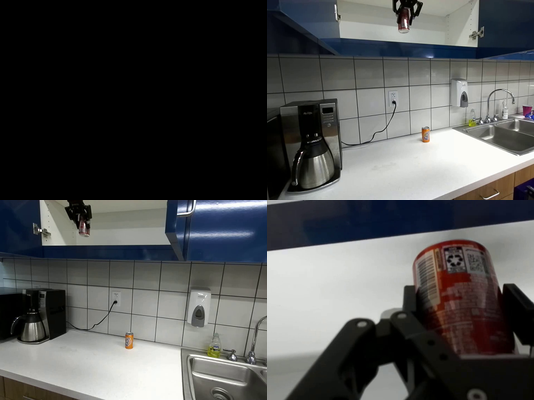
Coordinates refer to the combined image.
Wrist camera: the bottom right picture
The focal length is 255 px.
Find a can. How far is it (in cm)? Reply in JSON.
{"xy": [456, 284], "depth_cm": 14.5}
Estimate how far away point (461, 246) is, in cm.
16.1
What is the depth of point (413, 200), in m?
0.264
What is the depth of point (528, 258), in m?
0.268
